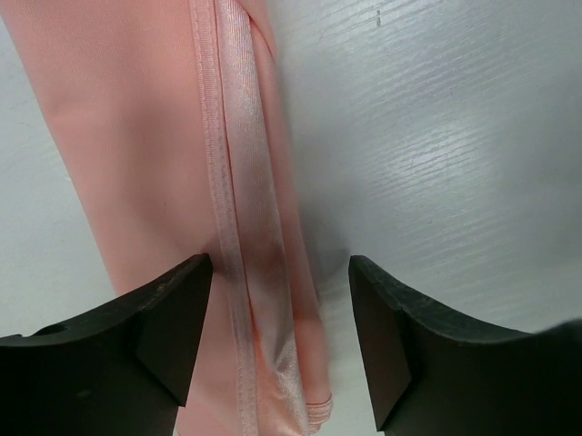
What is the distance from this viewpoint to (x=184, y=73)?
0.127 meters

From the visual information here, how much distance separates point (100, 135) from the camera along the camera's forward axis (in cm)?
13.6

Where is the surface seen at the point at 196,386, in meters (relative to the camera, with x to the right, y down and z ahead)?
(-0.045, 0.076, 0.165)

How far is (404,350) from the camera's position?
0.074 meters

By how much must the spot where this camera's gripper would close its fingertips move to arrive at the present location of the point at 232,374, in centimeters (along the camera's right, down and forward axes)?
(-2.2, 5.2, 0.9)

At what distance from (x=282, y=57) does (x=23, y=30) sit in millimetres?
91

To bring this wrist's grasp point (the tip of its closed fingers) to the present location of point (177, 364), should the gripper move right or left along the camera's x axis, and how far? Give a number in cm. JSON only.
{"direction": "left", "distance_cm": 2.8}

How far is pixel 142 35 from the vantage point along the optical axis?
0.124 metres

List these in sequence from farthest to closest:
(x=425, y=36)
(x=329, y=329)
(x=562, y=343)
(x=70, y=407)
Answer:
(x=329, y=329), (x=425, y=36), (x=70, y=407), (x=562, y=343)

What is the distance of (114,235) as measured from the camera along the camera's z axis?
15.0cm

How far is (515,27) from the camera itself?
0.404ft

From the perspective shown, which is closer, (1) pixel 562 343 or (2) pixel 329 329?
(1) pixel 562 343

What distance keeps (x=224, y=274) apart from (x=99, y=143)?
0.231 ft

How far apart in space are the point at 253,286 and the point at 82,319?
67mm

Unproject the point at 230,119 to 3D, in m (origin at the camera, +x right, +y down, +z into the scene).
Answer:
(-0.022, -0.036, 0.123)

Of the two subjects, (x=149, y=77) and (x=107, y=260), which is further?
(x=107, y=260)

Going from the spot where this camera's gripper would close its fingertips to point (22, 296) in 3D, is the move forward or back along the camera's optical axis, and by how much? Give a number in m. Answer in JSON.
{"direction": "forward", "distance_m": 0.024}

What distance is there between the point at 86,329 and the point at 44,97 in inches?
4.07

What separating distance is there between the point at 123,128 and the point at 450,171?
130 millimetres

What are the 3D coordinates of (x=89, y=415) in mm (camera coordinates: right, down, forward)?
(-37, 35, 64)

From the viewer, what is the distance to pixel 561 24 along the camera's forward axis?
12.2 cm

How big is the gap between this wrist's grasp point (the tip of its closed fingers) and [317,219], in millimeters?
25

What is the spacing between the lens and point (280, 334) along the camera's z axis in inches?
5.77

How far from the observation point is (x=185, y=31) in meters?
0.123

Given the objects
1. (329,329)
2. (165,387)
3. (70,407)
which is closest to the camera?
(70,407)

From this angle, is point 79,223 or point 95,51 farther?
point 79,223

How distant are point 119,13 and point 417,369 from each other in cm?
14.2
